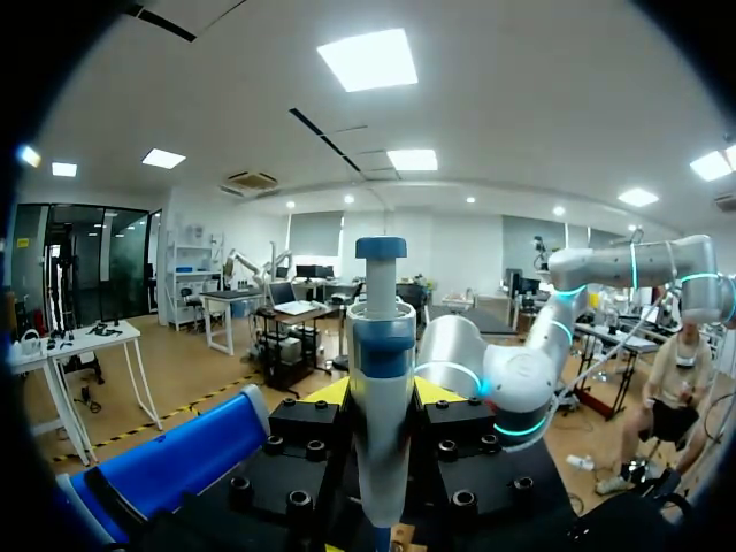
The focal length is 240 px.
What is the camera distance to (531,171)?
2.569 metres

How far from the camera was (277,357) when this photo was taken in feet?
6.915

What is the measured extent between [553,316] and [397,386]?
47.6 centimetres

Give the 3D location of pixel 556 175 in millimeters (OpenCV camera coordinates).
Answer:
(2407, -1532, 2426)

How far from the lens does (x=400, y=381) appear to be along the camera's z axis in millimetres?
93

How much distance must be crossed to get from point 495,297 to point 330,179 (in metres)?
3.927

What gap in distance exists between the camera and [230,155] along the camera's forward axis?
8.048 ft

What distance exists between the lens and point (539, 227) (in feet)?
15.015

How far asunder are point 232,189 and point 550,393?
4986mm

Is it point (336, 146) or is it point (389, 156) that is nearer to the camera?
point (336, 146)

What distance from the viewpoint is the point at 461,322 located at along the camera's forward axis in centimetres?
35.5

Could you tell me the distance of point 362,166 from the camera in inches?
126.07

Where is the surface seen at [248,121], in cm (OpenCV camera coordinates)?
(-131.5, -167.3, 176.7)

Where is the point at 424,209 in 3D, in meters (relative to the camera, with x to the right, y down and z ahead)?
(0.991, -1.699, 5.102)

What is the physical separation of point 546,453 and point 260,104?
2.779 meters

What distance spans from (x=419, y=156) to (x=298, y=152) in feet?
5.077

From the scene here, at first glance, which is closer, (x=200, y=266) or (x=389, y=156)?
(x=389, y=156)

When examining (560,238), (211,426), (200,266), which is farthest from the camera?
(560,238)

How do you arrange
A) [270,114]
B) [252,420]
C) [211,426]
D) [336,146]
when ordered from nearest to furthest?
1. [211,426]
2. [252,420]
3. [270,114]
4. [336,146]

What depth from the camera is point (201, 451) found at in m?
0.152

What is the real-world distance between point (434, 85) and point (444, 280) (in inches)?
162.38

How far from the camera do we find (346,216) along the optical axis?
223.29 inches

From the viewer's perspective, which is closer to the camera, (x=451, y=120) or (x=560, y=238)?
(x=451, y=120)
